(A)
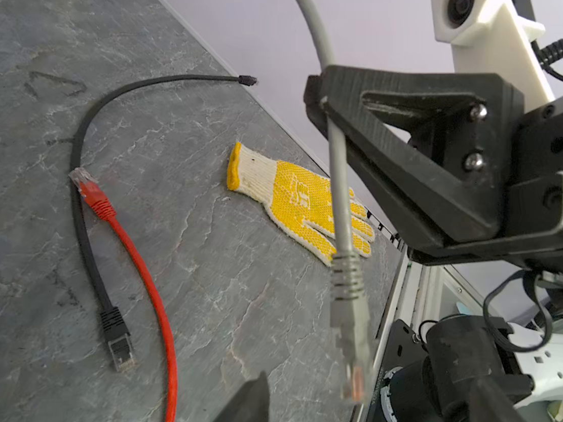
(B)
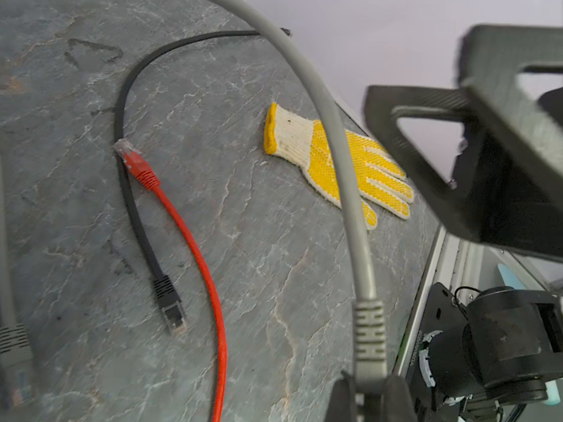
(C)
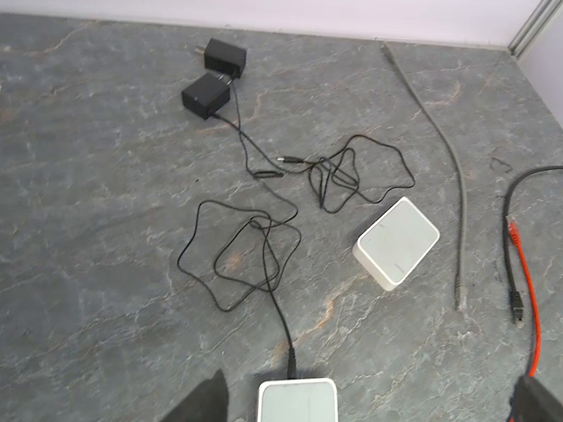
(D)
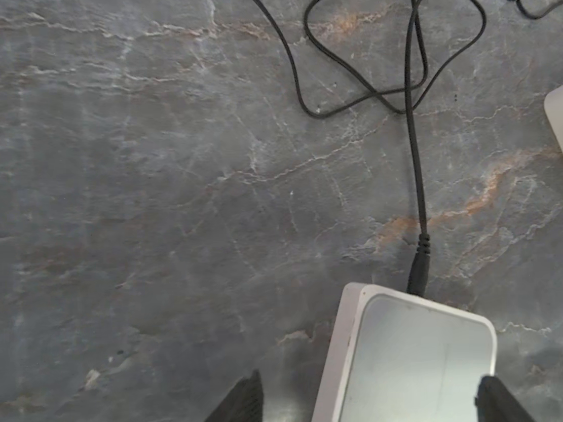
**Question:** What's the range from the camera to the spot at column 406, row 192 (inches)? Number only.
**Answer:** 6.4

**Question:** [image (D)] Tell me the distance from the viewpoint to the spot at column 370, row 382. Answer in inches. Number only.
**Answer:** 5.0

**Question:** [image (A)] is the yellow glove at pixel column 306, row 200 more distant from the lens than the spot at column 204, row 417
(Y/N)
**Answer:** Y

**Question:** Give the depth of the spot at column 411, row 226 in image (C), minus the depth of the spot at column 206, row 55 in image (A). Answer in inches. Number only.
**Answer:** -5.5

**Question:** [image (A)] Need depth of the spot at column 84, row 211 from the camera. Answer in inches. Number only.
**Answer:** 12.7

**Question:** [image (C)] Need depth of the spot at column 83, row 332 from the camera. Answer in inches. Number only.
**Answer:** 13.6

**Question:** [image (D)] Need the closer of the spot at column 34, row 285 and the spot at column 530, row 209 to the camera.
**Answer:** spot at column 34, row 285

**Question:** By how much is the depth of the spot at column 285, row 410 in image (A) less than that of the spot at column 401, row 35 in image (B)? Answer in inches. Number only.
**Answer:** 6.9

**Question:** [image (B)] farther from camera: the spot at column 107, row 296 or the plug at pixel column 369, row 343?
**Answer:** spot at column 107, row 296

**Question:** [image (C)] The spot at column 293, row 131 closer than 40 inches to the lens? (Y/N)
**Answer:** Y

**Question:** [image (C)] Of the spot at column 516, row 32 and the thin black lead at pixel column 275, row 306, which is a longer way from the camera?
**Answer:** spot at column 516, row 32

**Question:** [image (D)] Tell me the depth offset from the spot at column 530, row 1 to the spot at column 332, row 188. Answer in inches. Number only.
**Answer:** -1.4

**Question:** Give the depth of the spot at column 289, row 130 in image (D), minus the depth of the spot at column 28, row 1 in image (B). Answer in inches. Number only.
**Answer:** -8.2

